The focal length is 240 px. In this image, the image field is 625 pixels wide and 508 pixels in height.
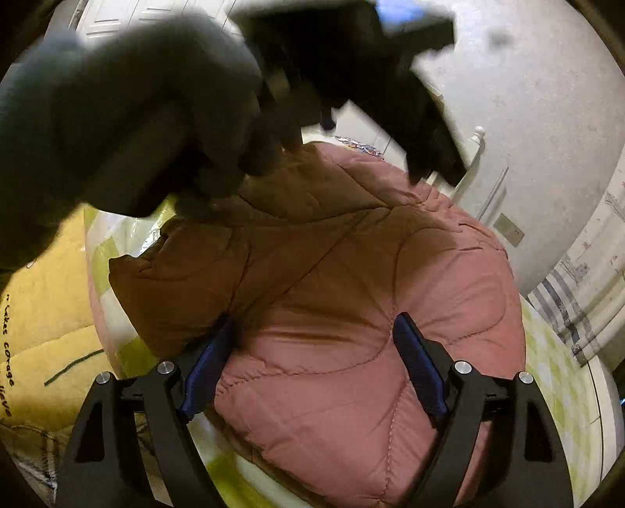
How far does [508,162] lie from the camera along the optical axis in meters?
0.863

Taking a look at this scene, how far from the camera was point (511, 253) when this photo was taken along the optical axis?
973 mm

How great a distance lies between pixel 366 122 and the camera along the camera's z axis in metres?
1.277

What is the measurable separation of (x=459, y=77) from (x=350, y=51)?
143.4 cm

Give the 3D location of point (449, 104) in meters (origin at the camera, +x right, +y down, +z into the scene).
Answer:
(0.734, -0.839, 0.965)

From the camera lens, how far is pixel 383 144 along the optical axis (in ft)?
4.126

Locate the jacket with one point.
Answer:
(352, 313)

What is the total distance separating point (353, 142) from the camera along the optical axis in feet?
3.752

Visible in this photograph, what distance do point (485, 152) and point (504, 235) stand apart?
1.449 feet

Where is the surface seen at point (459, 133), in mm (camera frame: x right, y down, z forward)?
(771, -663, 991)

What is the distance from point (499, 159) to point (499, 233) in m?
0.390

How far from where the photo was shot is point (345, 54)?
0.072 m

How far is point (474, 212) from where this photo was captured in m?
1.064

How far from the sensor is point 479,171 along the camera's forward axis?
0.985 metres
